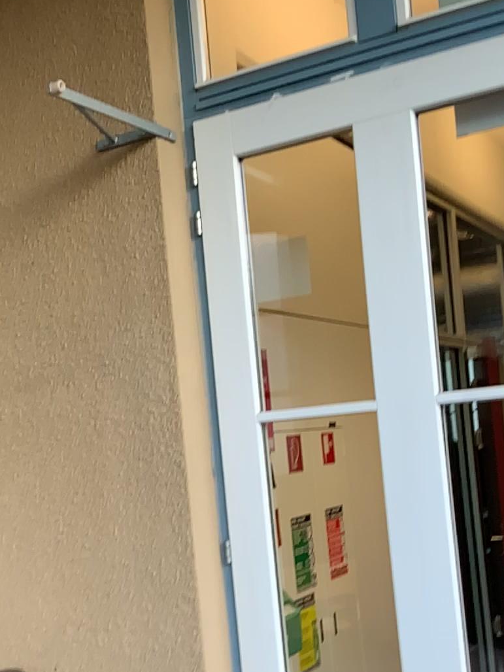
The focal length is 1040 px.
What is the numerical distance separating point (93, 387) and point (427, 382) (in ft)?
3.21

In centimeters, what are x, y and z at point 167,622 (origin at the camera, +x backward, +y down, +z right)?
(-296, 83, -24)

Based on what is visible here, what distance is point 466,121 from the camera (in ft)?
9.78

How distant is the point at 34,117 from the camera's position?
10.7 ft

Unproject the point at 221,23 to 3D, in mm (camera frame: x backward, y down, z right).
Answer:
(-4162, -1202, -122)

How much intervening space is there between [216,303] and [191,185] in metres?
0.37

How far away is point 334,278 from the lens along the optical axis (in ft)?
15.4

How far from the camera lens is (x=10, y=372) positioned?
10.7 feet

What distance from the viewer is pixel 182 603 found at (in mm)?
2940

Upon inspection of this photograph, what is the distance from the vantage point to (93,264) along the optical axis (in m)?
3.13

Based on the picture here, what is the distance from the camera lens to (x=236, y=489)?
301cm

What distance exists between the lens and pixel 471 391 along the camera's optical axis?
109 inches

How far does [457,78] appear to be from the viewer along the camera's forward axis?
2.82 meters

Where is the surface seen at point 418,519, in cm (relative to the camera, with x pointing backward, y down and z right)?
(-282, 49, 45)
